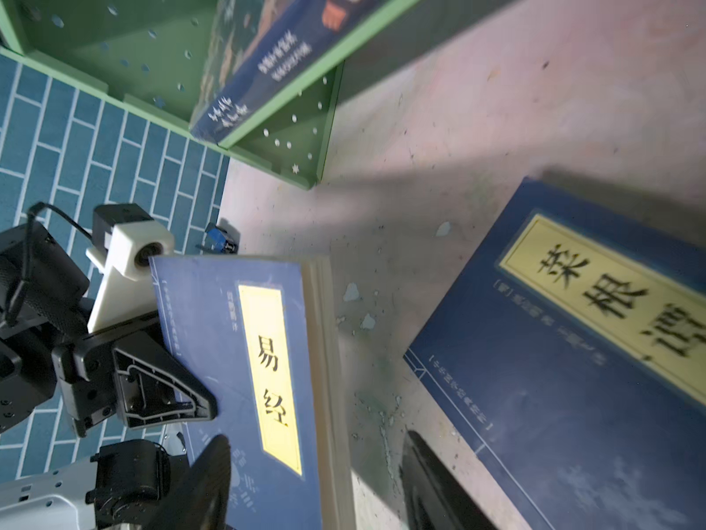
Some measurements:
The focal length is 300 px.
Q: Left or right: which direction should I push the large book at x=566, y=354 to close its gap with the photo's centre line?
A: left
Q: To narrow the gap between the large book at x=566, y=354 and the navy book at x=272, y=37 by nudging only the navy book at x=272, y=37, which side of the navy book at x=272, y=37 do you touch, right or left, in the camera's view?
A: left
